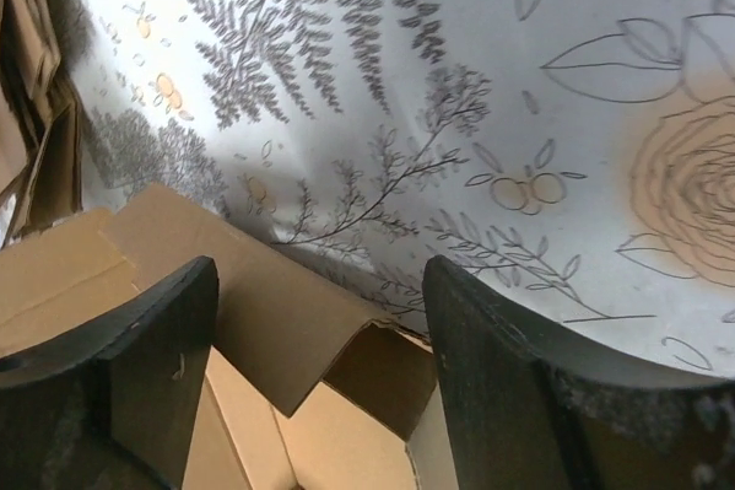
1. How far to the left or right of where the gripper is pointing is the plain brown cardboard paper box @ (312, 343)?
The lateral offset of the plain brown cardboard paper box @ (312, 343) from the gripper fingertips is 0.2 cm left.
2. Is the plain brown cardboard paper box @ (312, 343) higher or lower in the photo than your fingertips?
In the photo, the plain brown cardboard paper box @ (312, 343) appears lower than the fingertips.
